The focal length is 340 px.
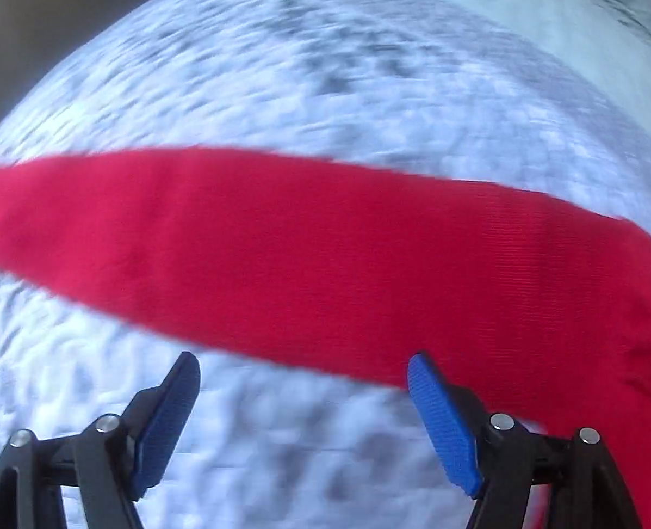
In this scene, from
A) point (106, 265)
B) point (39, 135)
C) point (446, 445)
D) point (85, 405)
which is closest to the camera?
point (446, 445)

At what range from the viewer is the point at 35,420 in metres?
0.109

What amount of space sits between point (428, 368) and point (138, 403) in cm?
8.8

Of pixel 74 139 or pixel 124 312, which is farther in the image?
pixel 74 139

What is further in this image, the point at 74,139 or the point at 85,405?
the point at 74,139

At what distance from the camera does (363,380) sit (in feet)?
0.474

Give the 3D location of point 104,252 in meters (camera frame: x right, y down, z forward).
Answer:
(-0.119, -0.007, 0.151)

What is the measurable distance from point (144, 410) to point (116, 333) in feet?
0.285

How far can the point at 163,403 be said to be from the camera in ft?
0.251

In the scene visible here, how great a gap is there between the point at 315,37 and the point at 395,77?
85 millimetres

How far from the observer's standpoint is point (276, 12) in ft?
0.877

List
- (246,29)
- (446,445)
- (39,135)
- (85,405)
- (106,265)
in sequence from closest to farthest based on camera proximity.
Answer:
(446,445) < (85,405) < (106,265) < (39,135) < (246,29)

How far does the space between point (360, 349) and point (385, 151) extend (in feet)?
0.416

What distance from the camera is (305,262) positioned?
0.515ft

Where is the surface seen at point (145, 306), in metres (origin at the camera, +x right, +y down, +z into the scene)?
(-0.087, 0.020, 0.144)

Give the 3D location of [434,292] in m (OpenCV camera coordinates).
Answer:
(0.053, 0.013, 0.155)

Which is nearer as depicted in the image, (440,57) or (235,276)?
(235,276)

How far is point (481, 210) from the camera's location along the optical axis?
0.175 meters

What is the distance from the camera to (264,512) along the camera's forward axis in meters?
0.114

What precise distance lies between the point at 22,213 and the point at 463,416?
10.29 inches

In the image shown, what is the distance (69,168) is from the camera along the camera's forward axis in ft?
0.561

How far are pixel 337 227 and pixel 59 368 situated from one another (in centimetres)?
16.3

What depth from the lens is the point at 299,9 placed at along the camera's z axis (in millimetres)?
273
